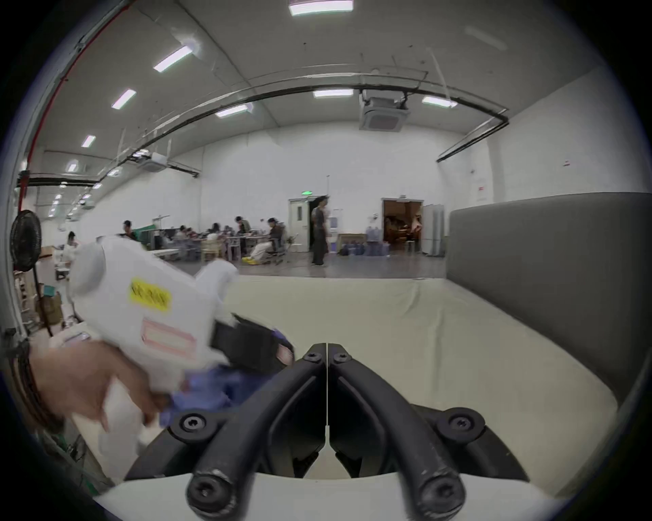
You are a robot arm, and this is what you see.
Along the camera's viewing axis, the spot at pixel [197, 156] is 717 cm out.
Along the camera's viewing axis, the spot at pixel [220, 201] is 737 cm out.
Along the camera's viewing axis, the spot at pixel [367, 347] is 54 cm out.
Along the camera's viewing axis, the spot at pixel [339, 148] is 664 cm out.
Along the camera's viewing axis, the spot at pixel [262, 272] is 397 cm out.
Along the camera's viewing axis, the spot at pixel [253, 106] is 452 cm out.
